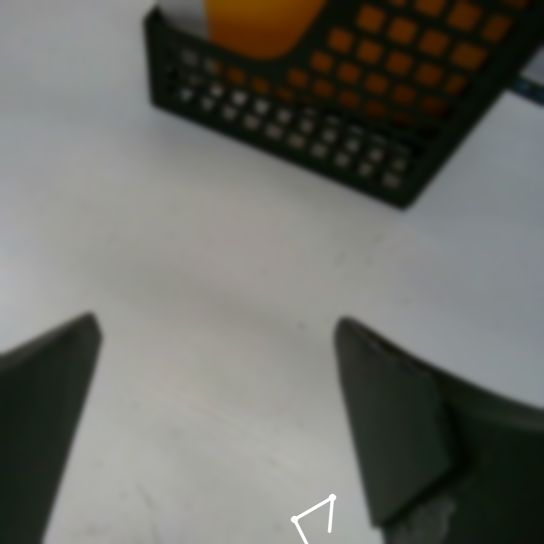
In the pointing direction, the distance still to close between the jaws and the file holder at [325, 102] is 9.2 inches.
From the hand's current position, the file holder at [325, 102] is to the right.
